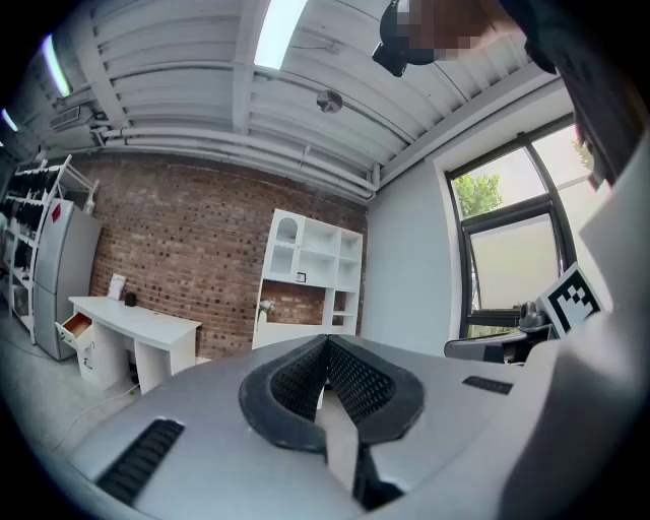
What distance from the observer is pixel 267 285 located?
1.496 m

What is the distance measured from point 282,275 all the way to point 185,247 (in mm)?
1049

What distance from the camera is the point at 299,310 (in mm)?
1598

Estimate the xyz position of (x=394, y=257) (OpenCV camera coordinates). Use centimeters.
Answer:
(77.5, -1.9, 164.3)

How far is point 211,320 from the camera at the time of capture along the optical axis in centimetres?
121.3

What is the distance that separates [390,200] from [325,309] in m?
1.559

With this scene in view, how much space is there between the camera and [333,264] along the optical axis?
5.183 ft

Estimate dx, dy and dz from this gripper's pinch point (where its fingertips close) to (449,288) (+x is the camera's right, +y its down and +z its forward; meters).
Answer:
(0.994, 0.189, 0.925)

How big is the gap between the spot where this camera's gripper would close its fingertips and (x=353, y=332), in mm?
1599

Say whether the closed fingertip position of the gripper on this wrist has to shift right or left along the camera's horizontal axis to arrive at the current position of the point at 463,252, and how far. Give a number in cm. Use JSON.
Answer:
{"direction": "right", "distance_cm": 123.6}

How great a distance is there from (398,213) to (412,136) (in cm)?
92.8

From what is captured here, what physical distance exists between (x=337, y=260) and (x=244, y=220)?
42.08 inches

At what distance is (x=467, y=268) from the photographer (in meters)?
1.080

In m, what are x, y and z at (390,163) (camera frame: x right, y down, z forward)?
(0.820, -1.224, 1.676)

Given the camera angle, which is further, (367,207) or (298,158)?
(367,207)

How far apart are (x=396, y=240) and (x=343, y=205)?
87.3cm

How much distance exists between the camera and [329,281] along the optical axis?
158.6 centimetres

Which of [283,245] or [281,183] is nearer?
[283,245]

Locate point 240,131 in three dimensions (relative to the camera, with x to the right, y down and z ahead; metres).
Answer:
(-0.913, -1.364, 1.224)

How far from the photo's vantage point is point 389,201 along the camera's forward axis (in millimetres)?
1837

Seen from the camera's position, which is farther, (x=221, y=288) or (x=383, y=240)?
(x=383, y=240)

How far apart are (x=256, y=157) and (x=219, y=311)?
161.2cm

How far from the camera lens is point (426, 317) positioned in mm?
1169

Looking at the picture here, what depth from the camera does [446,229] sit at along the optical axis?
113.4cm

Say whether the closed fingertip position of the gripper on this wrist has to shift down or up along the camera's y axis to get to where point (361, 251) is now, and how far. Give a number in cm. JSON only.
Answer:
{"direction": "up", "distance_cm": 14.1}
